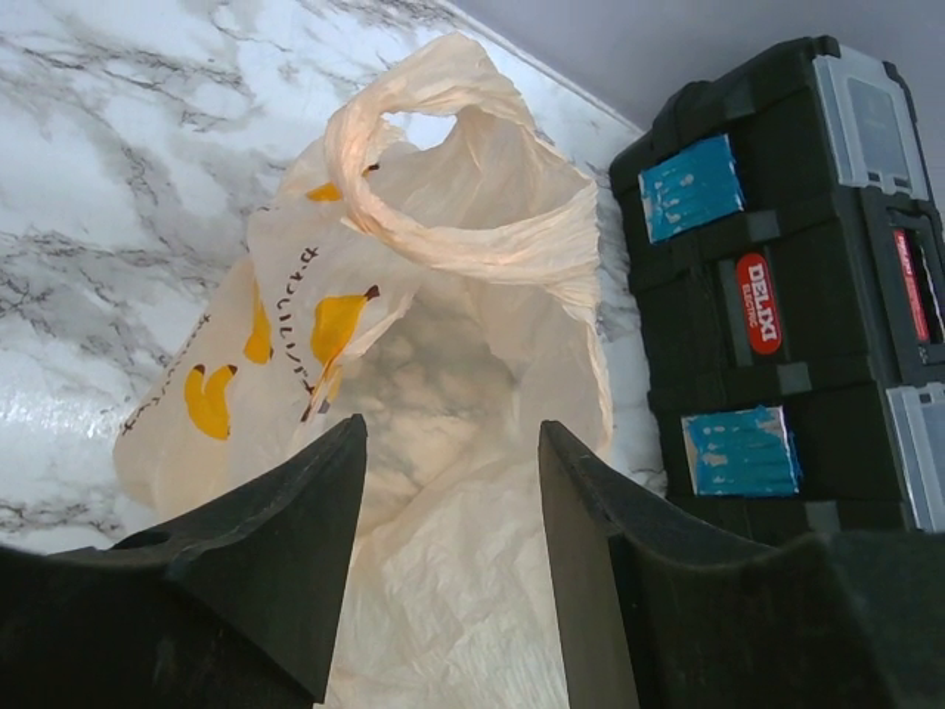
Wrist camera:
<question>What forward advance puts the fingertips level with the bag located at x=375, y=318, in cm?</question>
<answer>7.2 cm</answer>
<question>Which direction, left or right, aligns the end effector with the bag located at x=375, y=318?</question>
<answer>Left</answer>
